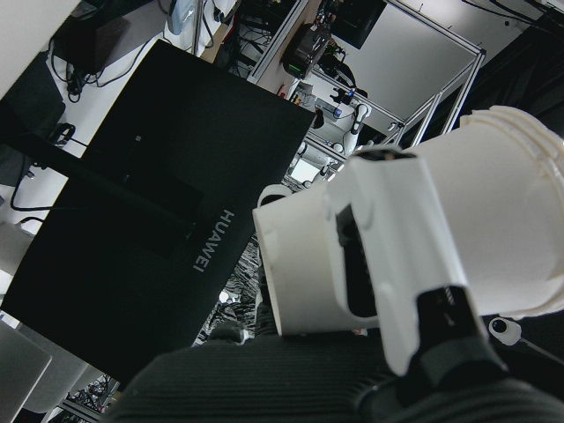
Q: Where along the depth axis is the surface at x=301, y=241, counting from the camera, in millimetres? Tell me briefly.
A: That's 130 millimeters.
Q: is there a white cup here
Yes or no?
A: yes
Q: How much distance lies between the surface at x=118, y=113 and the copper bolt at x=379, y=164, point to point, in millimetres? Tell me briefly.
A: I don't see the copper bolt anywhere in the frame.
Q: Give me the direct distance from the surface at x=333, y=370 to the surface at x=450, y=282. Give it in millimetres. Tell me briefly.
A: Straight line: 37 millimeters.
